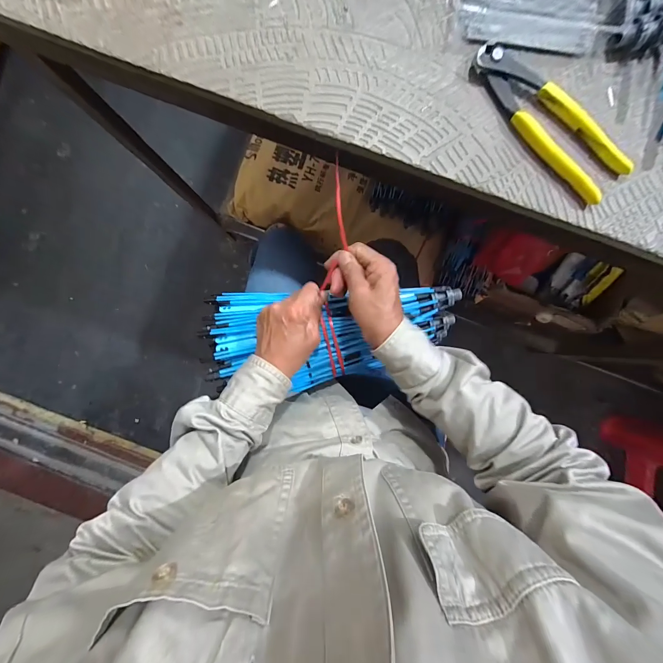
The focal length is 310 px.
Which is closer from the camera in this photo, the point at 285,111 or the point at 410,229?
the point at 285,111

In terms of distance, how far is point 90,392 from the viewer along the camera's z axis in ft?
3.359

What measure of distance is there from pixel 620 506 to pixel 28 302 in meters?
1.475

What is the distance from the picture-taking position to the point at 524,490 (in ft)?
0.780

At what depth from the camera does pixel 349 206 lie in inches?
33.30

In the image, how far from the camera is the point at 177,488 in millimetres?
264

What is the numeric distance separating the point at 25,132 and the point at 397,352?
1.450 meters

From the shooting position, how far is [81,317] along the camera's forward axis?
3.403 ft

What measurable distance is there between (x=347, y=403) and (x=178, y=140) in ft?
3.831

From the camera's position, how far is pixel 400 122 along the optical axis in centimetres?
27.9

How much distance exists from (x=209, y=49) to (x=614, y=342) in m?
1.290

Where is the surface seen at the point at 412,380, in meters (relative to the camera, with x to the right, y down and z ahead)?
(0.081, 0.049, 0.310)

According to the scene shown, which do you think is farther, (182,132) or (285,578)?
(182,132)

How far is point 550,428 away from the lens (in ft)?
0.949

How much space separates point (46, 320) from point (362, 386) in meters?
1.170

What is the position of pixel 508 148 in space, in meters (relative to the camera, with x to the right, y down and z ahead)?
(0.159, -0.165, 0.277)

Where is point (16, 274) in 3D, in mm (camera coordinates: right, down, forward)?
(-1044, -190, 1018)

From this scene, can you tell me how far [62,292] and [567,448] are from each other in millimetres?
1384

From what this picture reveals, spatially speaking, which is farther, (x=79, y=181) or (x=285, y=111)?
(x=79, y=181)

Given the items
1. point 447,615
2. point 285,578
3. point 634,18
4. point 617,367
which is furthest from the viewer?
point 617,367

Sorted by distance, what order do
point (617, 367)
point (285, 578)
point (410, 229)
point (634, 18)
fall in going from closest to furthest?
point (285, 578) → point (634, 18) → point (410, 229) → point (617, 367)

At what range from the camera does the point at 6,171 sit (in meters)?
1.022

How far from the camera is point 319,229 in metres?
0.872
